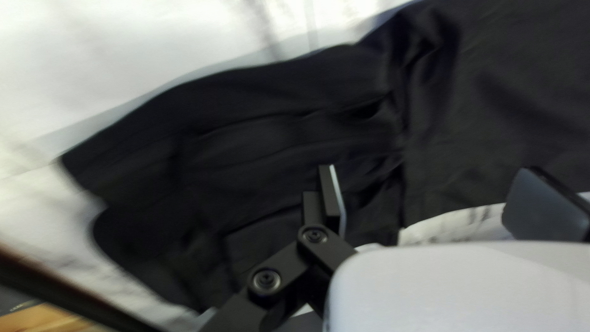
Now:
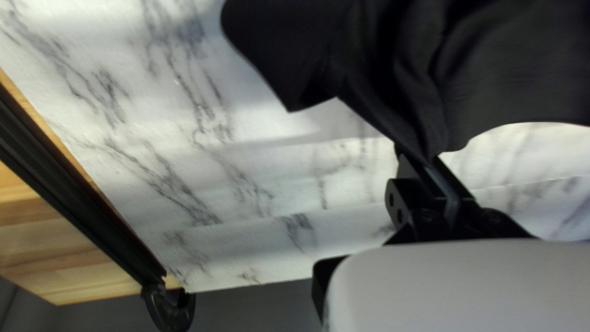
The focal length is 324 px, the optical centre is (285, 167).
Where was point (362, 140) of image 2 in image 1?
hidden
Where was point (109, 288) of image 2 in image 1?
out of view
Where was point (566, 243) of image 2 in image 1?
on the gripper
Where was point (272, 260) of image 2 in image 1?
hidden
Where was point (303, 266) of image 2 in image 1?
hidden
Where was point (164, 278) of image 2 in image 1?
out of view
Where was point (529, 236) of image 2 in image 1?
on the gripper
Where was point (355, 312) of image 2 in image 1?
on the gripper
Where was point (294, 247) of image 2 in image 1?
hidden
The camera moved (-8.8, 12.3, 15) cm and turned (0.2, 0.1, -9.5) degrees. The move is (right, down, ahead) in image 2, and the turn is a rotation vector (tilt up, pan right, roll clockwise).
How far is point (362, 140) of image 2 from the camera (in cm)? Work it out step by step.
In image 1: hidden, so can't triangulate
Depth ≈ 23.3 cm
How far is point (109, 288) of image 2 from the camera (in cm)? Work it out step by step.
In image 1: out of view, so can't triangulate
Depth ≈ 38.0 cm
